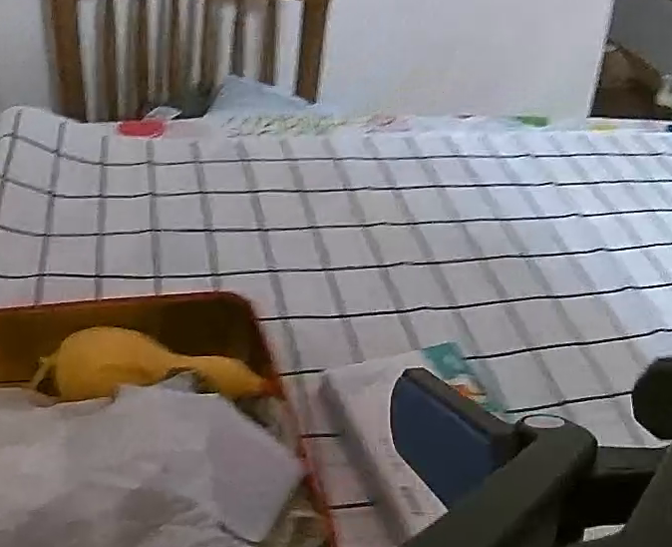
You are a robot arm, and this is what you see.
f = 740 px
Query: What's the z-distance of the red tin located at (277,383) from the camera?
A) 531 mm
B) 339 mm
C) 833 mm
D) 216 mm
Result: B
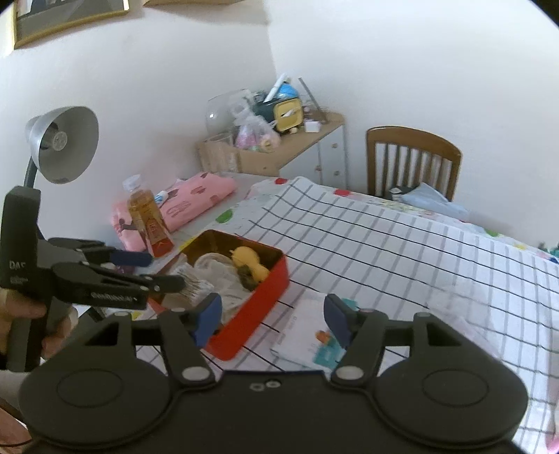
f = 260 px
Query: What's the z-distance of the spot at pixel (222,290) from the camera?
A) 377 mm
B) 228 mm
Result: A
